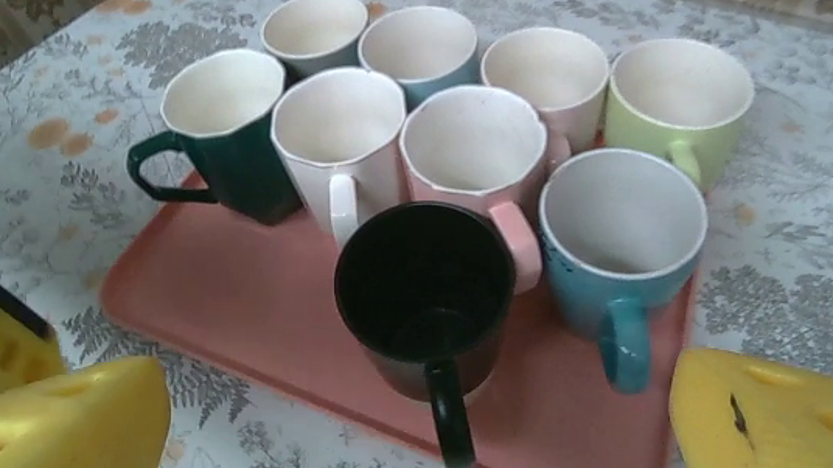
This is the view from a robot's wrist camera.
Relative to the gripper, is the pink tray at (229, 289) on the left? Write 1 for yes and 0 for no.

1

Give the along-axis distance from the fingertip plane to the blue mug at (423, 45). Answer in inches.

14.6 in

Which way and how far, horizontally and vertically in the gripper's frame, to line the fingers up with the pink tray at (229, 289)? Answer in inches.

5.0 in left, 7.7 in down

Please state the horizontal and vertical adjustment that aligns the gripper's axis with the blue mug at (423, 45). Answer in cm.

1.0 cm right, 4.8 cm down

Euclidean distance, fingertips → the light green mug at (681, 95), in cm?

36.0 cm

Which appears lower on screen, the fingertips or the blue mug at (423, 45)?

the fingertips

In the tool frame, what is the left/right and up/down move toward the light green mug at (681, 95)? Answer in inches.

7.1 in right, 2.5 in down

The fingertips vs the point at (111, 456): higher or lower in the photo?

higher

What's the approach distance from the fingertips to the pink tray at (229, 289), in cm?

27.2 cm

